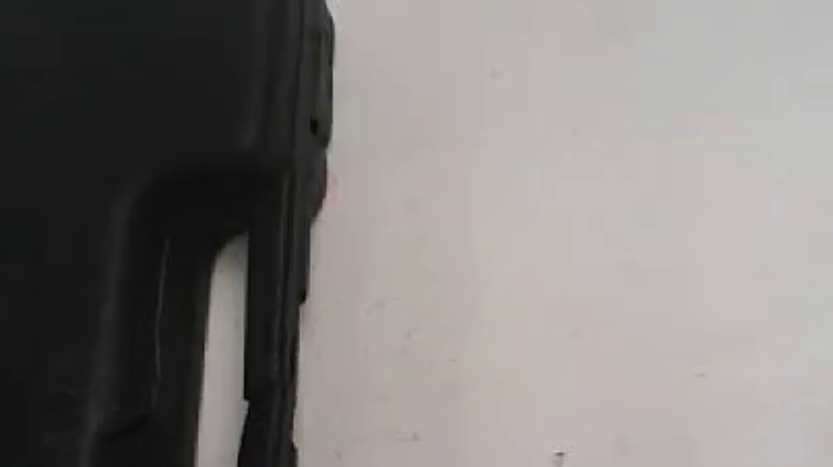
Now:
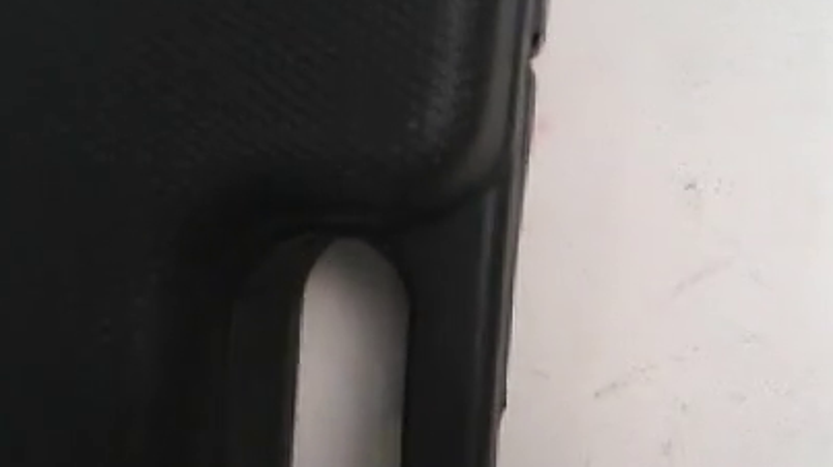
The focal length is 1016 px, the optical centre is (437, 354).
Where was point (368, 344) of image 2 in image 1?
[248, 299]
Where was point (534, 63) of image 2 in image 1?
[334, 152]
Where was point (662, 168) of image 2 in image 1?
[399, 197]
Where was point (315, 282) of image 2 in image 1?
[216, 269]
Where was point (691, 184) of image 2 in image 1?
[414, 204]
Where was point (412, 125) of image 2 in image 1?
[241, 139]
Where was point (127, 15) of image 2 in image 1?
[119, 104]
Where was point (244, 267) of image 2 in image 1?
[167, 213]
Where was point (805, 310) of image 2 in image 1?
[473, 262]
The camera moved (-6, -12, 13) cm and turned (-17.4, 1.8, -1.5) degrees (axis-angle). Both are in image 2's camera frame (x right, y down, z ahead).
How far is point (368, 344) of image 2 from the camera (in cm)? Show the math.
Same point in image 1: (248, 299)
Lens distortion: small
Corrected for the turn = (248, 299) rotated by (17.4, -1.8, 1.5) degrees = (207, -33)
Parallax in y = -33 - 344 = -377 px
Pixels from centre = -33 - 354 = -387 px
Depth = (focal length · move down - pixels from centre · move ahead) / parallax = (1016 · (-12) - (-387) · 13) / (-377) = (-12192 - (-5031)) / (-377) = -7161 / (-377) = 19.0 cm
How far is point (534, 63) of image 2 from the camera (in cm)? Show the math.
Same point in image 1: (334, 152)
Lens distortion: small
Corrected for the turn = (334, 152) rotated by (17.4, -1.8, 1.5) degrees = (298, -206)
Parallax in y = -206 - 63 = -269 px
Pixels from centre = -206 - 354 = -560 px
Depth = (focal length · move down - pixels from centre · move ahead) / parallax = (1016 · (-12) - (-560) · 13) / (-269) = (-12192 - (-7280)) / (-269) = -4912 / (-269) = 18.3 cm
